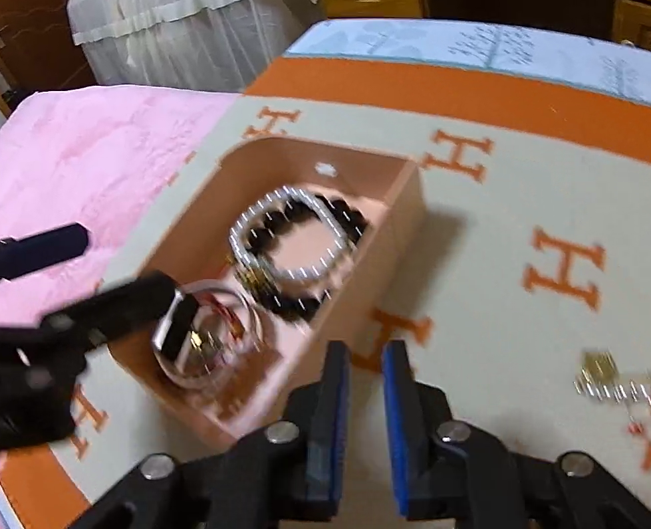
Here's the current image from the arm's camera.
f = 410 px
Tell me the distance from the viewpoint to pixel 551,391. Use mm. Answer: I'd estimate 171 mm.
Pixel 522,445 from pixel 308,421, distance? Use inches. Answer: About 5.2 in apart.
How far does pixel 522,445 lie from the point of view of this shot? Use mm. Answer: It's roughly 161 mm from the lens.
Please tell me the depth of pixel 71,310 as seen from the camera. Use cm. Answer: Around 11.1 cm.
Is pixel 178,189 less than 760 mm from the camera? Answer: yes
